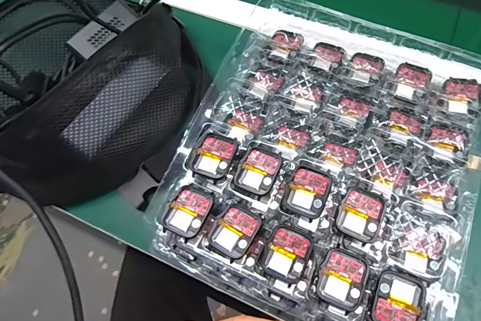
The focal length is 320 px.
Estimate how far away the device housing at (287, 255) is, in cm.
27.4
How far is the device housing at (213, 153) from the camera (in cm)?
30.6
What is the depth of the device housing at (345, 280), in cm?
26.4
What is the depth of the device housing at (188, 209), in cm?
29.0
